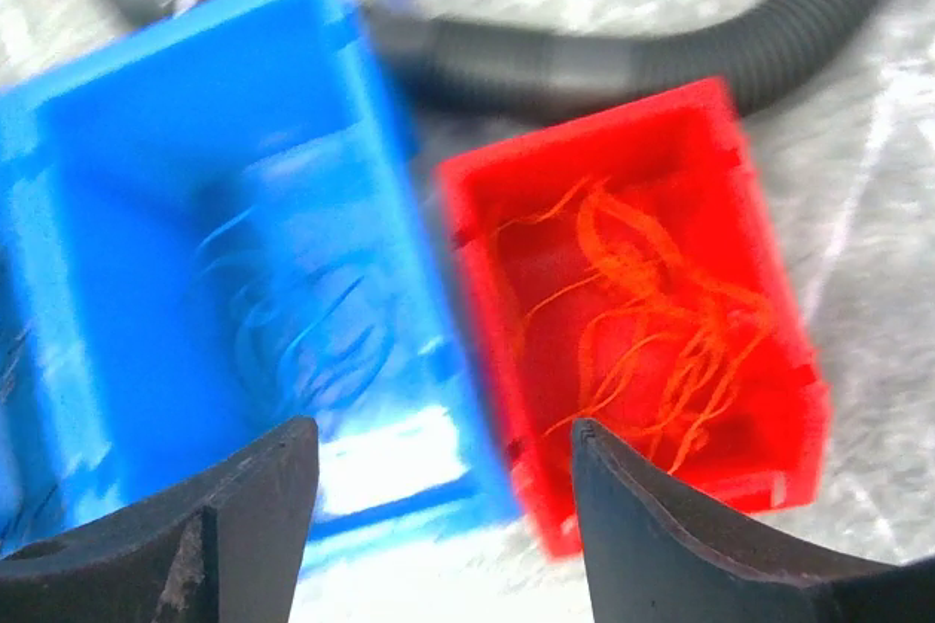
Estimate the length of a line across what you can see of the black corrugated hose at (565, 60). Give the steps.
Real size ~ 21.4 cm
Endpoints: (390, 65), (835, 54)
Size in the image = sqrt((835 - 390)**2 + (65 - 54)**2) = 445 px
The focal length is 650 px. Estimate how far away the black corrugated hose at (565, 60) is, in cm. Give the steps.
Distance from the camera = focal length * real size / size in the image = 650 * 21.4 / 445 = 31.3 cm
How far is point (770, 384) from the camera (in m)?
0.27
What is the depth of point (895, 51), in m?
0.32
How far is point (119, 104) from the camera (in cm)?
28.5
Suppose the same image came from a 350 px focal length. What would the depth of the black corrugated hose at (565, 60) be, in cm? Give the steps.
Distance from the camera = focal length * real size / size in the image = 350 * 21.4 / 445 = 16.8 cm
